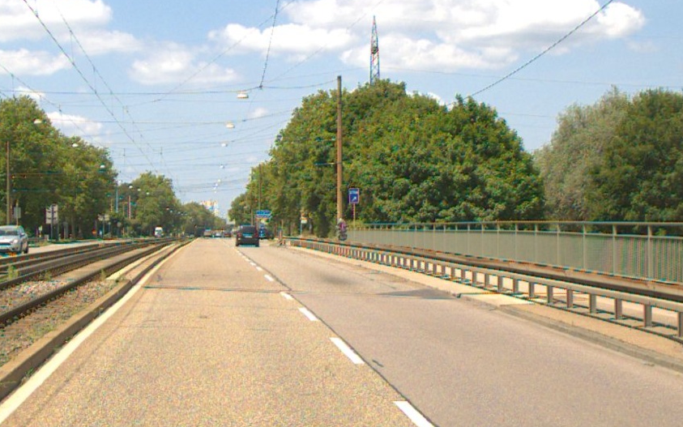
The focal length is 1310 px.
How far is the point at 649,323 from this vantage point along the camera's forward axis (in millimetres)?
18814

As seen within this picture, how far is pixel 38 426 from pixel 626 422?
185 inches

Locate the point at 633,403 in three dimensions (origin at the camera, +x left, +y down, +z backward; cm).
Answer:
(-263, 163, -1201)

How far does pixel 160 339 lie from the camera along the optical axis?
16958mm

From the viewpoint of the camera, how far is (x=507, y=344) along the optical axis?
1737 centimetres

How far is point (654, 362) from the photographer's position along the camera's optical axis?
1571 centimetres

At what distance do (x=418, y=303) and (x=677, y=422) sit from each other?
569 inches

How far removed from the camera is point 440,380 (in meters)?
13.2

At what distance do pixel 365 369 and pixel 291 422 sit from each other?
3.94m

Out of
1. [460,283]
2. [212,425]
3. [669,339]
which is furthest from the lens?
[460,283]

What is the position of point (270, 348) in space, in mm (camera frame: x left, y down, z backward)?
(882, 1573, -16050)

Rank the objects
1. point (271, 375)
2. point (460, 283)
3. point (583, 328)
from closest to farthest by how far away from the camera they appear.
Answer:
point (271, 375) < point (583, 328) < point (460, 283)

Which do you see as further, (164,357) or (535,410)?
(164,357)

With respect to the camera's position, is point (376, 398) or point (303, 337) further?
point (303, 337)

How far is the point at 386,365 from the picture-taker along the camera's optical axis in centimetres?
1438

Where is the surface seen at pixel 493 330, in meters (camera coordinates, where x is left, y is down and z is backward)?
(-2.22, 1.65, -19.43)

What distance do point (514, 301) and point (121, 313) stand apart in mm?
7524

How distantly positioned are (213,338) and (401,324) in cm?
372

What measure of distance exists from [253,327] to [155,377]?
20.0 ft

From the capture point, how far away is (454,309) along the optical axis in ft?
78.6

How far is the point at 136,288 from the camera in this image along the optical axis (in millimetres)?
29881

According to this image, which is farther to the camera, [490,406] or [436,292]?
[436,292]

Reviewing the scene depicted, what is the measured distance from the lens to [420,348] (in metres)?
16.4
